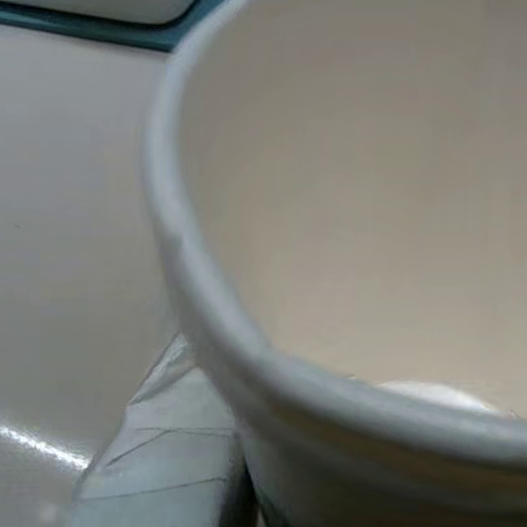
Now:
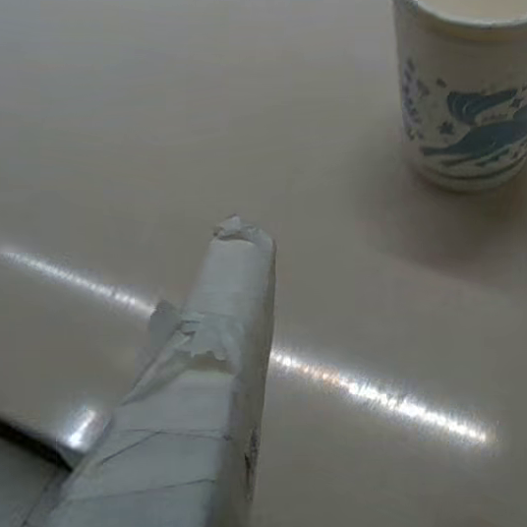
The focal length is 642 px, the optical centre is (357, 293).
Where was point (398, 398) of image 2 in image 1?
out of view
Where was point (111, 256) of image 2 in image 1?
out of view
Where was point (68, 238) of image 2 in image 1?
out of view
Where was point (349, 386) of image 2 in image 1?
out of view
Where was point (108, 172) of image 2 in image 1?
out of view
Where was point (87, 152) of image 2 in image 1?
out of view
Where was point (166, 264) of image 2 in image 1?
out of view
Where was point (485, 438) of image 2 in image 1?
out of view
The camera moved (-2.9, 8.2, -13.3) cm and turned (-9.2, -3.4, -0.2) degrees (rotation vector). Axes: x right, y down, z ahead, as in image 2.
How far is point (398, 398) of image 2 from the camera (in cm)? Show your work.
In image 1: out of view, so can't triangulate
Depth ~ 21.7 cm
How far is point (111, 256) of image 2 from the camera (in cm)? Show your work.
In image 1: out of view, so can't triangulate
Depth ~ 25.1 cm
